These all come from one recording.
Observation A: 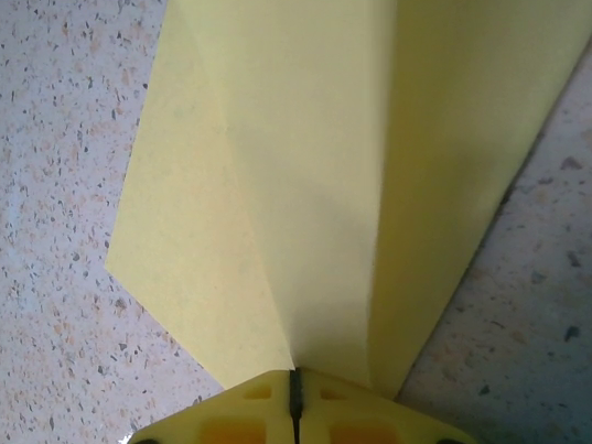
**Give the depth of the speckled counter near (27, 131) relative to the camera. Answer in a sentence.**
It's about 16.8 centimeters away.

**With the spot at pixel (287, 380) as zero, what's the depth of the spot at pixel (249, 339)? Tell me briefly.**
2.0 centimeters farther.

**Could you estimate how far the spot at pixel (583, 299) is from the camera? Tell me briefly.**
Looks like 6.4 centimeters.

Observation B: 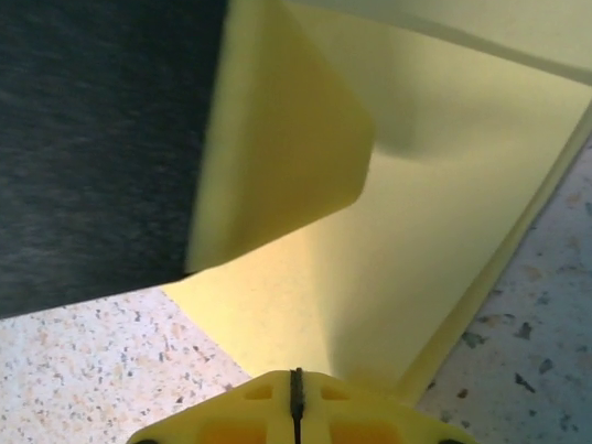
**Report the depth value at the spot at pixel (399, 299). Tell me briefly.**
9.7 centimeters, roughly.

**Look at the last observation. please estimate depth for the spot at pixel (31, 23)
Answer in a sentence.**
The camera is 4.3 centimeters from the spot at pixel (31, 23).

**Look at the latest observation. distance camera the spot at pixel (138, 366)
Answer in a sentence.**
It's 14.9 centimeters away.

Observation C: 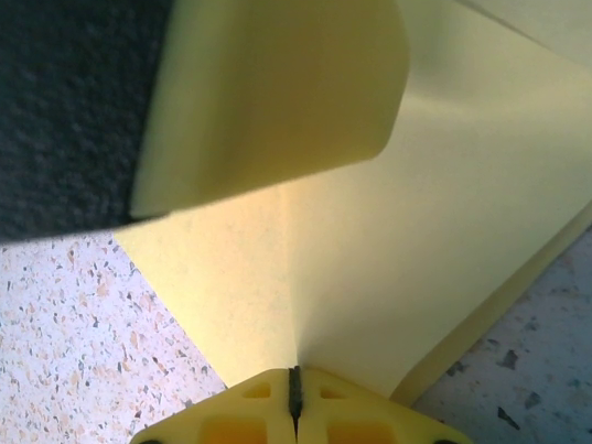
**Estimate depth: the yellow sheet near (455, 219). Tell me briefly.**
7.7 centimeters or so.

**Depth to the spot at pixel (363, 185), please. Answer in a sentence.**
The depth is 8.7 centimeters.

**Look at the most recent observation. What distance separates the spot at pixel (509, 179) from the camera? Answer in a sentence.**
Its depth is about 7.2 centimeters.

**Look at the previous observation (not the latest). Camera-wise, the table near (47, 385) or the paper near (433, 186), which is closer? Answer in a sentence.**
The paper is the nearer one.

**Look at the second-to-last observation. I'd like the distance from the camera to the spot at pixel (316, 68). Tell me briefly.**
Depth: 5.9 centimeters.

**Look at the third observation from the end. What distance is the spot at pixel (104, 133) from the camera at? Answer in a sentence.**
The depth is 13.6 centimeters.

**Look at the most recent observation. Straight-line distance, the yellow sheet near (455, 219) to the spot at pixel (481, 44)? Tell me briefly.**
About 3.0 centimeters.

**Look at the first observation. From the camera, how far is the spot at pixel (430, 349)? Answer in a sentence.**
The camera is 7.8 centimeters from the spot at pixel (430, 349).

